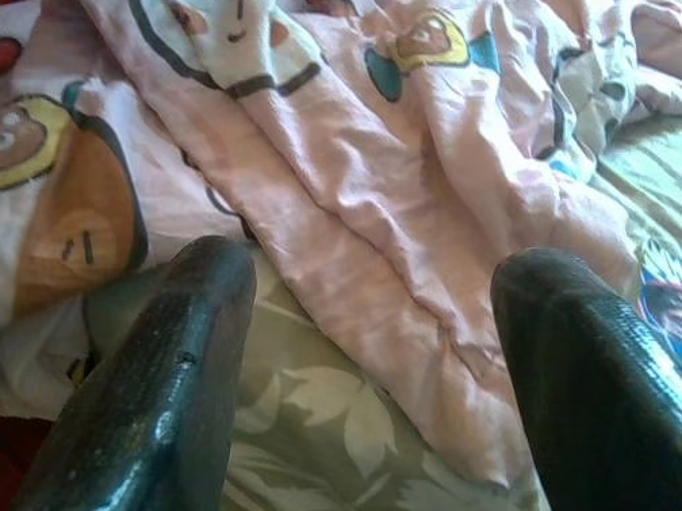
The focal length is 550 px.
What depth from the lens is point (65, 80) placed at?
349 mm

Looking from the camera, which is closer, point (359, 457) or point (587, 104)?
point (359, 457)

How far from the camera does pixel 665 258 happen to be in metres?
0.40

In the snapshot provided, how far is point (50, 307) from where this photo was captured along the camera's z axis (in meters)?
0.31

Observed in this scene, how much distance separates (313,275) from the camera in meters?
0.33

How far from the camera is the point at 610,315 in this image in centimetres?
7.0

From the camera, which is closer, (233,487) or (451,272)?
(451,272)

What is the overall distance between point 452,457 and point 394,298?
92mm

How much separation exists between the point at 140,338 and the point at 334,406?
26.7 cm

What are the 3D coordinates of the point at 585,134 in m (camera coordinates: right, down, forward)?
(0.208, -0.104, 0.460)

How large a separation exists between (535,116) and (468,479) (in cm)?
28.5

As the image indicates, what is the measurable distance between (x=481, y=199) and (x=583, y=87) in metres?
0.21

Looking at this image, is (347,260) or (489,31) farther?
(489,31)

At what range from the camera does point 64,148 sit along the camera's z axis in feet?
1.04

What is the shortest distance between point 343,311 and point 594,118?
0.980ft

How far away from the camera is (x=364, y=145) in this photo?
14.29 inches

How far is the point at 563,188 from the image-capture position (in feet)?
1.12

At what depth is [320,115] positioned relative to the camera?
0.37m

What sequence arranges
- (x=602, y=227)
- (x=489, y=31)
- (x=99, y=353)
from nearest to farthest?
(x=602, y=227), (x=99, y=353), (x=489, y=31)

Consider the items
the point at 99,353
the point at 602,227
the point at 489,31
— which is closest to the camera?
the point at 602,227

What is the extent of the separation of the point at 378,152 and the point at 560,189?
11.9cm

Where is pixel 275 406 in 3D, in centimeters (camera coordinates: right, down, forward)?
(-4.0, 9.0, 32.7)

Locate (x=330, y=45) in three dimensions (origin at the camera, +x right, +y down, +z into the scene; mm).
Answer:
(-9, -171, 434)
